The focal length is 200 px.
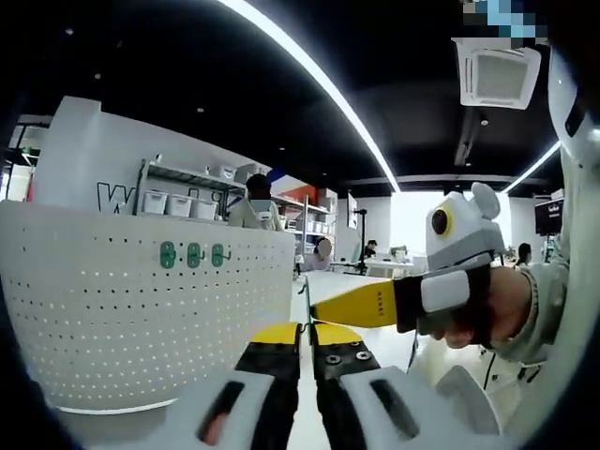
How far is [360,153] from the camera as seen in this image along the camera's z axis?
12.430 ft

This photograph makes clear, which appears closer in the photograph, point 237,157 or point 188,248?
point 188,248

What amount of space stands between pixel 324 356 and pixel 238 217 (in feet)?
5.792

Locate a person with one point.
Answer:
(255,201)

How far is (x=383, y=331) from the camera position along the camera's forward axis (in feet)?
2.199

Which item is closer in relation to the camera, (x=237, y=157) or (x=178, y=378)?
(x=178, y=378)

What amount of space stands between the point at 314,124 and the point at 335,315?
3.231 metres

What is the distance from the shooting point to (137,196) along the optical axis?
183.0 centimetres

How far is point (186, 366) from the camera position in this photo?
10.44 inches

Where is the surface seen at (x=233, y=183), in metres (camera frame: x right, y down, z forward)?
(-0.986, -0.655, 2.668)

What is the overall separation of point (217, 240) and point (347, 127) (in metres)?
3.185

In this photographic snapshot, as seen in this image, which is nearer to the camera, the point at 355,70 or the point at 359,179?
the point at 355,70

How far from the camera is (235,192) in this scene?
3.200 meters

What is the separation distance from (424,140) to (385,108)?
1191 millimetres

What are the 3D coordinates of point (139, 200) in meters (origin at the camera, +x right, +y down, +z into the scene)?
(-1.639, -0.290, 1.471)

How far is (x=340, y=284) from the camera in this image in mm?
1544

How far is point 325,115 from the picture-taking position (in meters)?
2.606

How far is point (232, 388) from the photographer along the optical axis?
0.045 metres
